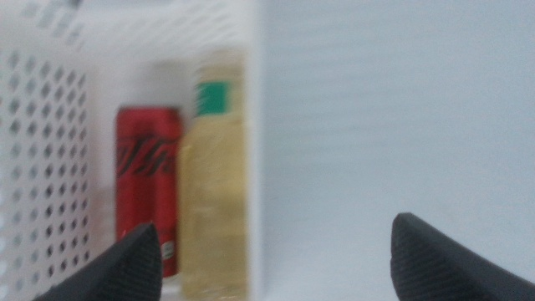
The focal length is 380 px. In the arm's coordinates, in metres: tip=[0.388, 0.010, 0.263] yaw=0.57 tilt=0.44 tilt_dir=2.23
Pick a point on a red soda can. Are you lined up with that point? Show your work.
Red soda can: pixel (150, 196)
Going straight down, the gripper lands at: (285, 201)
Offset right in the picture: about -0.107 m
Offset up in the picture: about 0.011 m
Picture right, in the arm's axes = (cos(yaw), sin(yaw)) = (cos(0.57), sin(0.57)) = (0.842, 0.540)
Picture up, in the arm's axes = (-sin(yaw), cos(yaw)) = (-0.540, 0.842)
Move = offset right * picture right + offset up * picture up = -0.107 * (0.842, 0.540) + 0.011 * (-0.540, 0.842) = (-0.096, -0.049) m
New position = tip + move = (0.388, 0.010) + (-0.096, -0.049) = (0.292, -0.039) m
Distance to move = sqrt((-0.096)^2 + (-0.049)^2) = 0.108 m
Lined up (within 0.02 m)? 0.108 >= 0.02, so no
